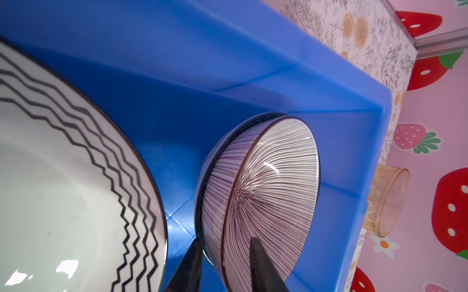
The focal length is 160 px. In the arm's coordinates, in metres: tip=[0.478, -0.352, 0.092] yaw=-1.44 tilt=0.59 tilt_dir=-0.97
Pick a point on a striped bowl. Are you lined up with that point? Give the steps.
Striped bowl: pixel (272, 206)
Going straight down, the gripper lands at: (186, 196)
Offset right in the image ≈ 0.059 m
Offset up in the image ≈ -0.003 m
Image right, in the arm's axes = (cos(yaw), sin(yaw)) = (cos(-1.44), sin(-1.44)) = (0.130, -0.991)
Image up, in the arm's axes = (-sin(yaw), cos(yaw)) = (0.991, 0.130)
Move = offset right * image right + offset up * image up = 0.059 * (0.130, -0.991) + (-0.003) * (0.991, 0.130) = (0.005, -0.059) m
Target = tip + move = (0.478, -0.352) + (0.005, -0.059) = (0.483, -0.411) m
Length of the move = sqrt(0.005^2 + (-0.059)^2) = 0.059 m
Lined up (within 0.02 m)? 0.059 >= 0.02, so no
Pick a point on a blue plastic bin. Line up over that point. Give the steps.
Blue plastic bin: pixel (179, 106)
Going straight down, the gripper lands at: (186, 196)
Offset right in the image ≈ -0.003 m
Offset up in the image ≈ 0.076 m
Image right, in the arm's axes = (cos(yaw), sin(yaw)) = (cos(-1.44), sin(-1.44)) = (0.130, -0.991)
Image up, in the arm's axes = (-sin(yaw), cos(yaw)) = (0.991, 0.130)
Move = offset right * image right + offset up * image up = -0.003 * (0.130, -0.991) + 0.076 * (0.991, 0.130) = (0.075, 0.013) m
Target = tip + move = (0.478, -0.352) + (0.075, 0.013) = (0.553, -0.339) m
Length of the move = sqrt(0.075^2 + 0.013^2) = 0.076 m
Lined up to begin with (within 0.02 m)? 0.076 >= 0.02, so no
